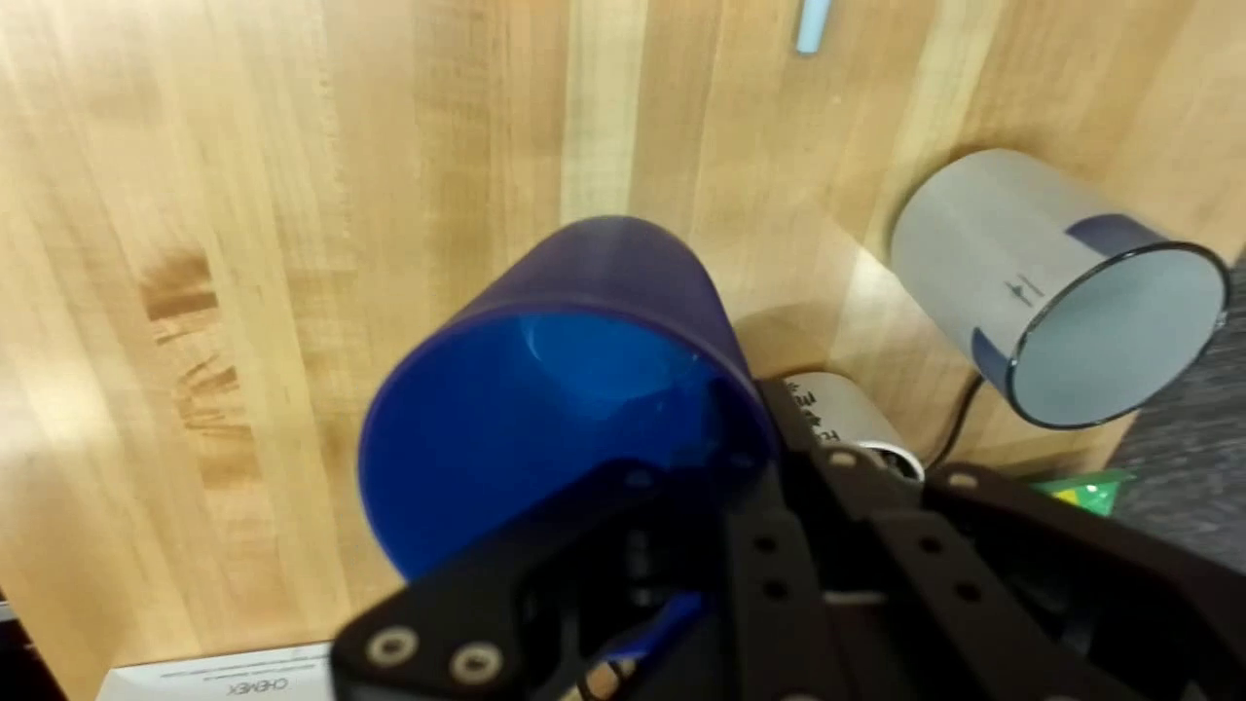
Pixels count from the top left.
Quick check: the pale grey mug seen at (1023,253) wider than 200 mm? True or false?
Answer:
False
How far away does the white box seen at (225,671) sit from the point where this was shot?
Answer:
40.7 cm or so.
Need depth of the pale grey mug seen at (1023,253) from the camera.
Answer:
Close to 23.7 cm.
